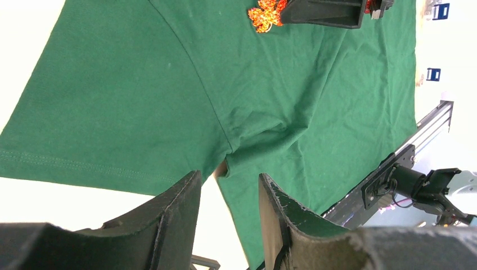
Direction check: does moving the tiny orange-red leaf-shaped brooch at (264,16) to the cloth at (166,92) mean going left or right in the image? Format: JSON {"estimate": "left"}
To put the cloth at (166,92) at the tiny orange-red leaf-shaped brooch at (264,16), which way in the frame must it move? Answer with up or down. Format: JSON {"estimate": "up"}
